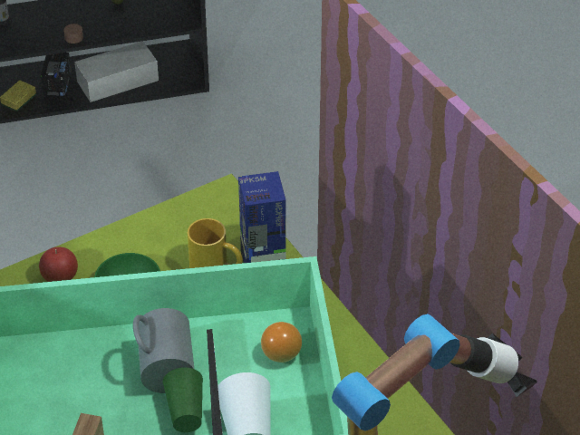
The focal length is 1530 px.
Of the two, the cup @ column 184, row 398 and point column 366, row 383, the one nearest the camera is point column 366, row 383.
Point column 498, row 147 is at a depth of 2.50 m.
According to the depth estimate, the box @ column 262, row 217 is 2.70 m from the camera.
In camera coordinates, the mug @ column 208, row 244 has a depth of 2.83 m.
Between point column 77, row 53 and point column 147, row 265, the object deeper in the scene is point column 77, row 53.
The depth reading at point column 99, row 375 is 2.64 m.
